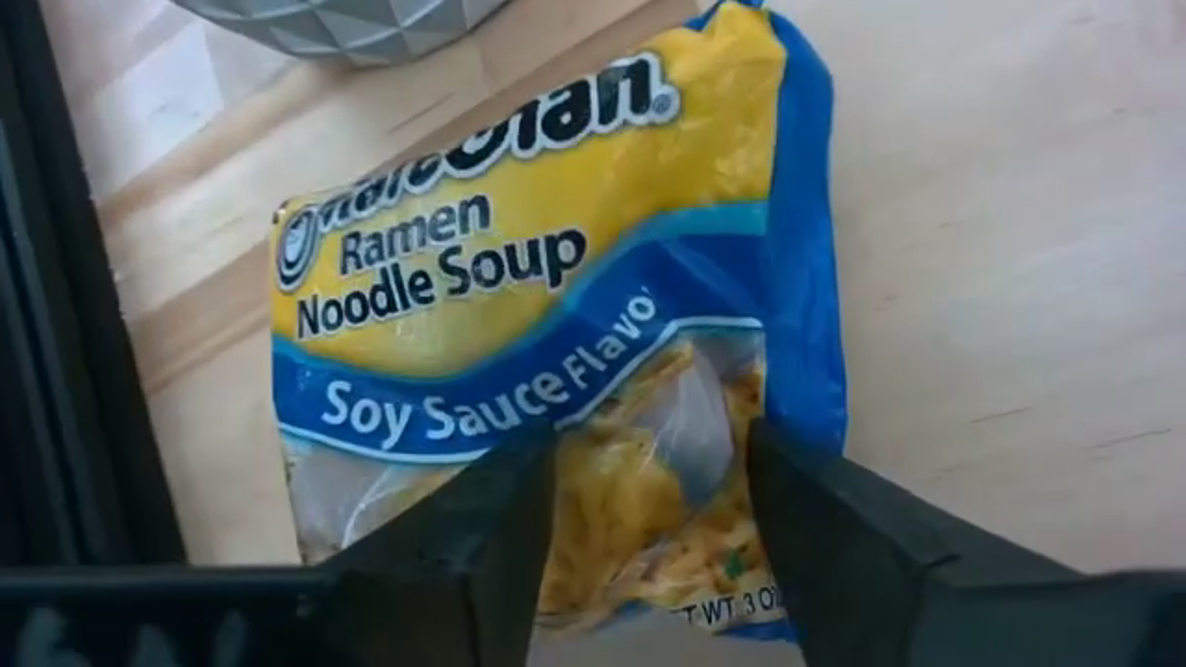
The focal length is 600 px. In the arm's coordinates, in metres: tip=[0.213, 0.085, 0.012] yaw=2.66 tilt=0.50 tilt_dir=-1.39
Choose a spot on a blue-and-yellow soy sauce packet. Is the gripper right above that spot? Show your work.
Blue-and-yellow soy sauce packet: pixel (558, 352)
Where the gripper would land: (653, 443)
Gap right in the image ≈ -0.011 m
Gap up in the image ≈ 0.017 m
Image right, in the arm's axes = (cos(yaw), sin(yaw)) = (cos(2.66), sin(2.66)) = (-0.886, 0.463)
Image up, in the arm's axes = (-sin(yaw), cos(yaw)) = (-0.463, -0.886)
Move = gap right × image right + gap up × image up = -0.011 × (-0.886, 0.463) + 0.017 × (-0.463, -0.886) = (0.002, -0.020) m
New position = tip + move = (0.213, 0.085) + (0.002, -0.020) = (0.215, 0.065) m
Distance to move = √(0.002² + (-0.020)²) = 0.02010 m
Lined up (within 0.02 m)? 0.02010 ≥ 0.02, so no
